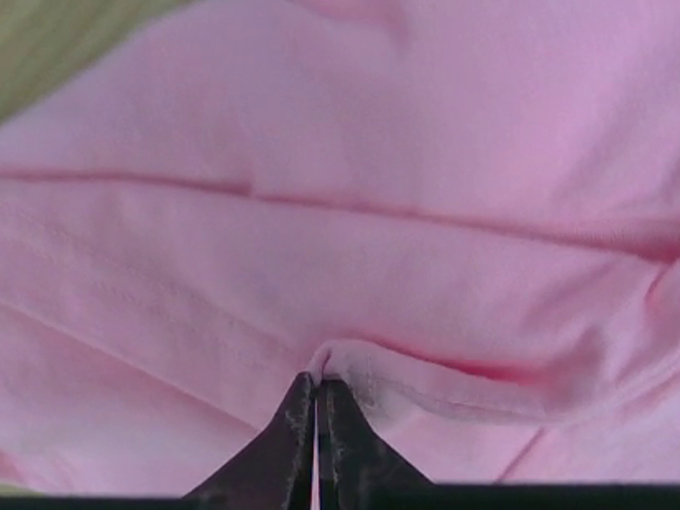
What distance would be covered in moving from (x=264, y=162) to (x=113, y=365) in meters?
0.06

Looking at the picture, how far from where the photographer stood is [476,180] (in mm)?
140

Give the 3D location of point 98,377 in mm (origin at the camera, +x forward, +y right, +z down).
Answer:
(162, -61, 31)

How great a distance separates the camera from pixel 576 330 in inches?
5.42

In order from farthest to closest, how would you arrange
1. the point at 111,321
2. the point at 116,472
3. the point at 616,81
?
the point at 116,472, the point at 111,321, the point at 616,81

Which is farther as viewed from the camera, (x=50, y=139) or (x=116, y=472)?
(x=116, y=472)

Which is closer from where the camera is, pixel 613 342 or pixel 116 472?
pixel 613 342

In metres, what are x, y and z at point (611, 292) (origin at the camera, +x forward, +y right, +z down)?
(0.136, 0.057, 0.008)

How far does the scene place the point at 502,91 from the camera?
0.13 metres

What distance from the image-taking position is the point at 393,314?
146mm

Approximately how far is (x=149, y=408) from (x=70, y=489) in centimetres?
5.5

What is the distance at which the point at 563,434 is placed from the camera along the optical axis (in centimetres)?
15.0

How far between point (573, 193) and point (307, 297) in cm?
6.2

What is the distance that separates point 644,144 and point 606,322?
0.04m

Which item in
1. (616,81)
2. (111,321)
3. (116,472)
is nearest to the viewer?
(616,81)

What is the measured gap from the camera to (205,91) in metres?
0.15

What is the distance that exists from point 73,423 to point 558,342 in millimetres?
123

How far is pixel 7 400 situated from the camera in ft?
0.54

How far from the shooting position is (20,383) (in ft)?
0.54

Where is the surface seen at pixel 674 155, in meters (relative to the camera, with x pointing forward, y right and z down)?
(0.133, 0.068, -0.020)

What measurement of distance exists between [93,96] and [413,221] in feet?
0.27

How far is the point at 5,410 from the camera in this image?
0.543 ft

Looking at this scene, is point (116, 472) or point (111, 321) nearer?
point (111, 321)
